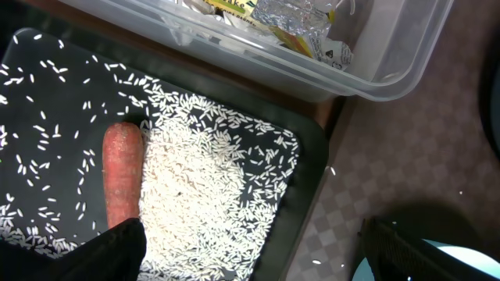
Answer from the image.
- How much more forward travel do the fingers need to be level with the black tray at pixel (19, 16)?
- 147 millimeters more.
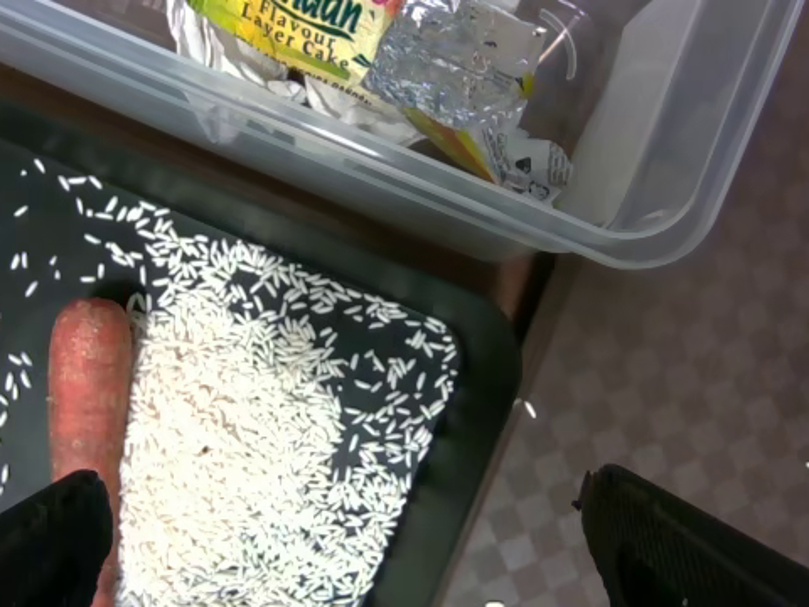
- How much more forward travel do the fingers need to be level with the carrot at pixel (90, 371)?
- 86 millimeters more.
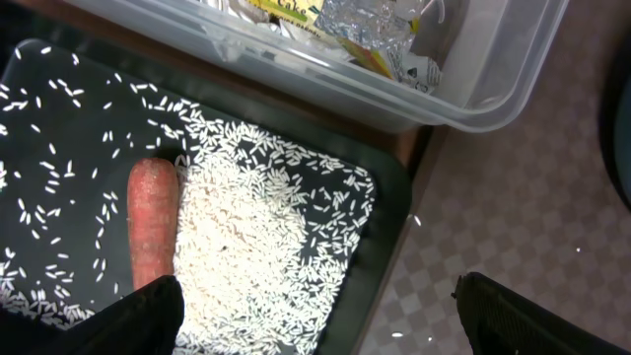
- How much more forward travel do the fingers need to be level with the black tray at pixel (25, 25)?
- 147 millimeters more.
